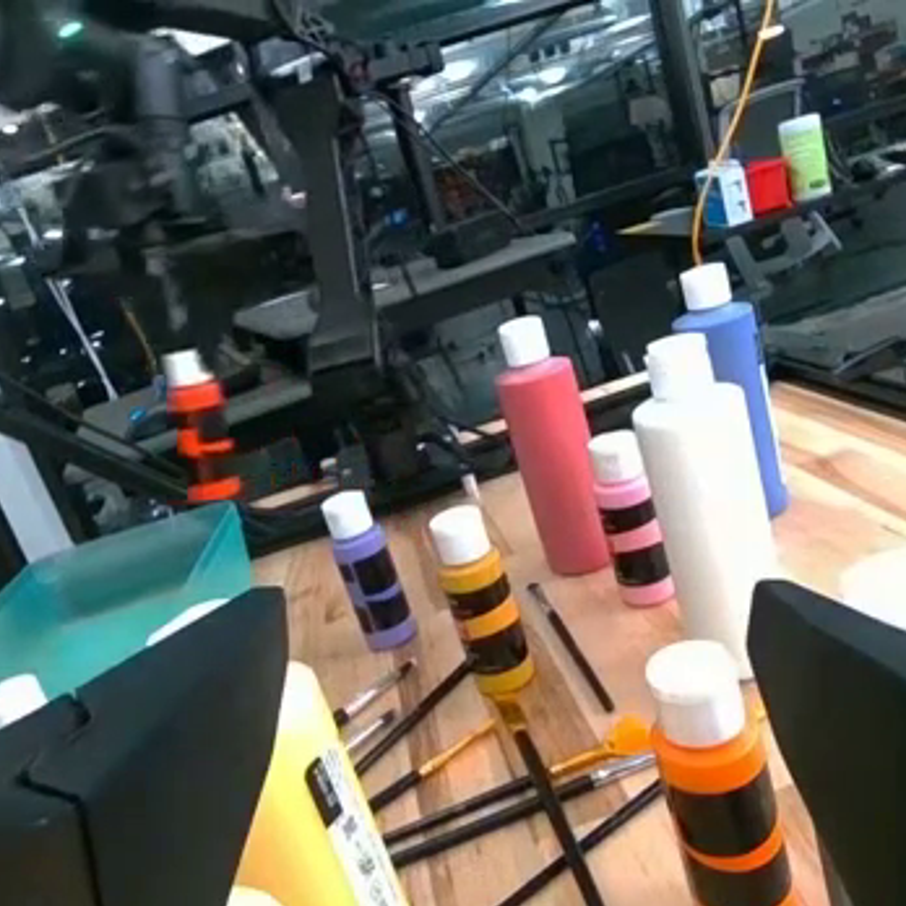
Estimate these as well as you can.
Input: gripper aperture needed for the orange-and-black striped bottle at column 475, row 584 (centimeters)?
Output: 3.2 centimeters
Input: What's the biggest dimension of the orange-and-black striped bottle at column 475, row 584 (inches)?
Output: 4.1 inches
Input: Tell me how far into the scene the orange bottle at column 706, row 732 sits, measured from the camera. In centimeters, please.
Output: 24.7 centimeters
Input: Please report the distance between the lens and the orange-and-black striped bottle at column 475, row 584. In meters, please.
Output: 0.419 meters
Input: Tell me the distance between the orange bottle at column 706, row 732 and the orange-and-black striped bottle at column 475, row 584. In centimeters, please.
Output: 18.5 centimeters
